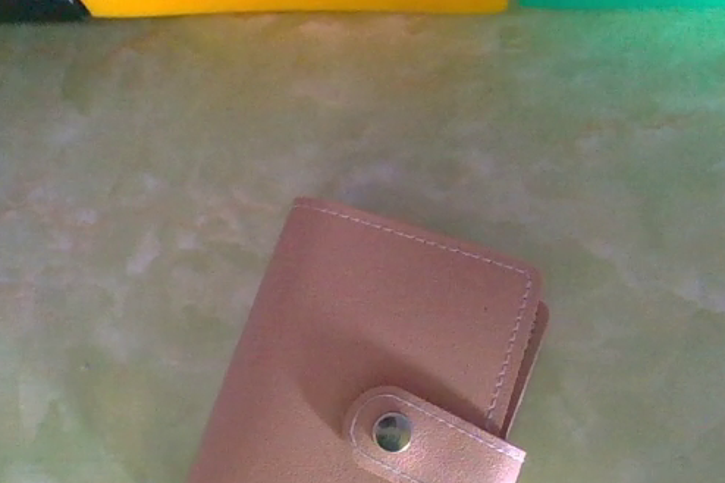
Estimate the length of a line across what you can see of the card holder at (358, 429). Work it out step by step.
Physical size ≈ 8.0 cm
Edge pixels: (224, 376), (514, 482)
Size in pixels = √((514 - 224)² + (482 - 376)²) = 309 px
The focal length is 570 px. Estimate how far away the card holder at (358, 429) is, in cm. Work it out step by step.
Distance from the camera = focal length · physical size / size in pixels = 570 · 8.0 / 309 = 14.8 cm
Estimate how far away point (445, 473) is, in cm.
14.0
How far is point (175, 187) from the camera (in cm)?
18.3
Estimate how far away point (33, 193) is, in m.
0.19
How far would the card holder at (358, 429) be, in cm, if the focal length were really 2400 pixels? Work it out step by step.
Distance from the camera = focal length · physical size / size in pixels = 2400 · 8.0 / 309 = 62.1 cm
